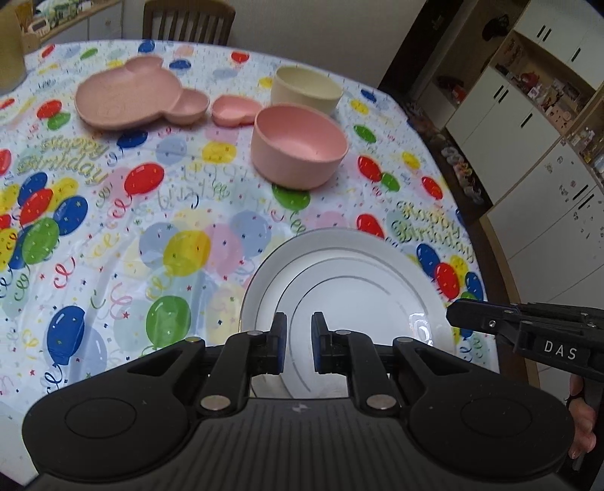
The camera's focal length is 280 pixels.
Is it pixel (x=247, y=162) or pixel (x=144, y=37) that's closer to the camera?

pixel (x=247, y=162)

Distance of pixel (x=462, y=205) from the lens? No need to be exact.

183 cm

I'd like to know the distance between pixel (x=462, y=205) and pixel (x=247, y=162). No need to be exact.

199 cm

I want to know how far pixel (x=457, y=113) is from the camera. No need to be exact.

201 cm

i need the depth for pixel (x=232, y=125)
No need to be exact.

33 cm

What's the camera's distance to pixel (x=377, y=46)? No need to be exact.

100 cm

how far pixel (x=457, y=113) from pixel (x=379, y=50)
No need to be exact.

148 cm

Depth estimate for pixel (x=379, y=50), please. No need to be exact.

101 cm

